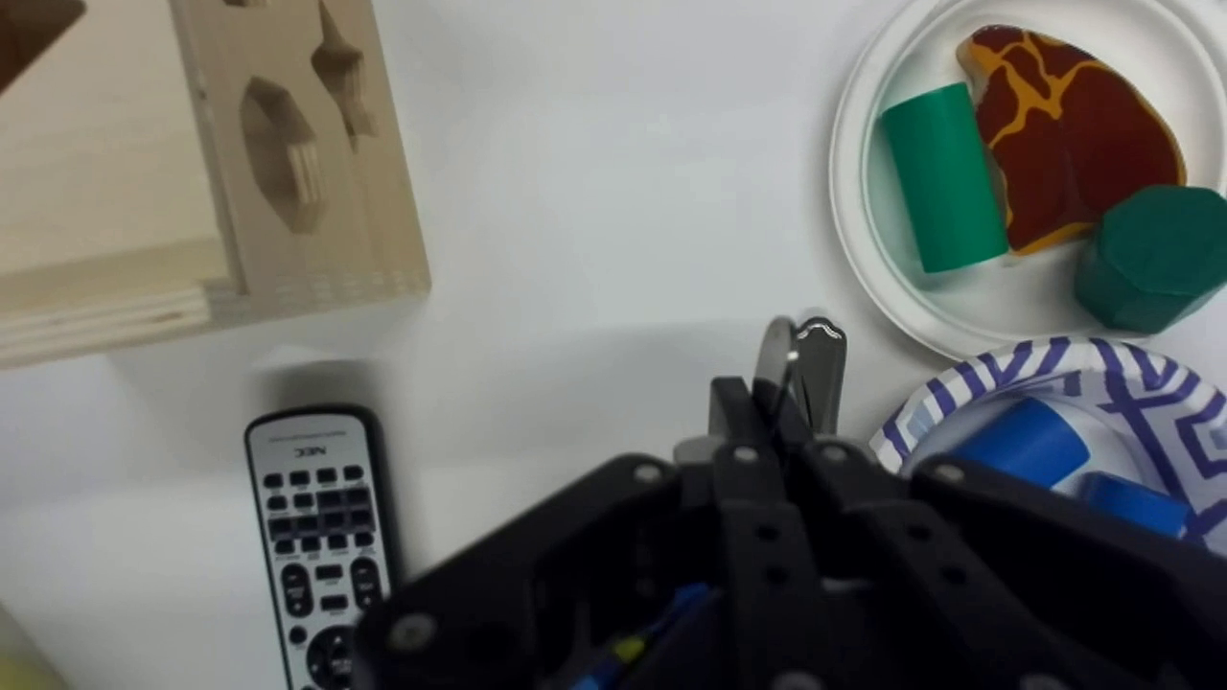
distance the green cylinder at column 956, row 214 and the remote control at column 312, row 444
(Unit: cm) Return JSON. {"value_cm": 24.3}
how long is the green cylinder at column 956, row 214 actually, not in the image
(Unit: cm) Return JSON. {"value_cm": 6.0}
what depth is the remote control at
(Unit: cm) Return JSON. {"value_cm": 26.0}
